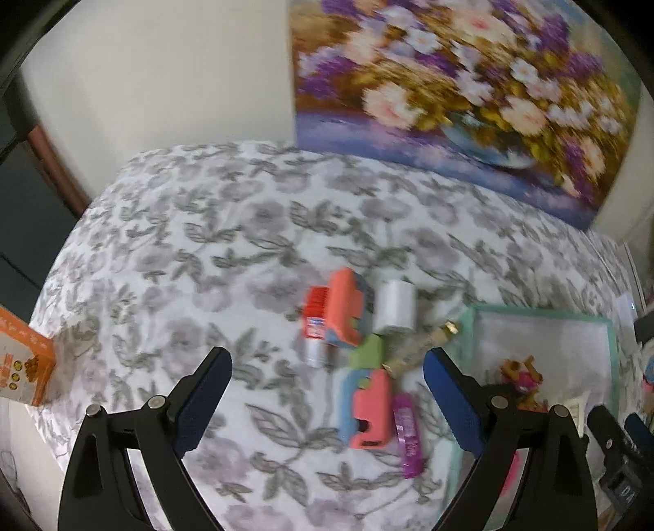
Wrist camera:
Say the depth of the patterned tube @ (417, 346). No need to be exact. From the viewpoint of this photo, the patterned tube @ (417, 346) is 209 millimeters away.
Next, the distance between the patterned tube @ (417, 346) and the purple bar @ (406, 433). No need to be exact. As the crow flies, the patterned tube @ (417, 346) to the purple bar @ (406, 433) is 79 millimeters.
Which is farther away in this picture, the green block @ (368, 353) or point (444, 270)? Looking at the green block @ (368, 353) and point (444, 270), the one further back is point (444, 270).
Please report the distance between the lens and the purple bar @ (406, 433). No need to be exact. The purple bar @ (406, 433) is at a depth of 180 millimeters.
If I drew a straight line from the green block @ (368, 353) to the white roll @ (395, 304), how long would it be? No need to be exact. The straight-line distance between the green block @ (368, 353) and the white roll @ (395, 304) is 51 millimeters.
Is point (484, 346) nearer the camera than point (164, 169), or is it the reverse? Depth-wise, of point (484, 346) and point (164, 169), the nearer is point (484, 346).
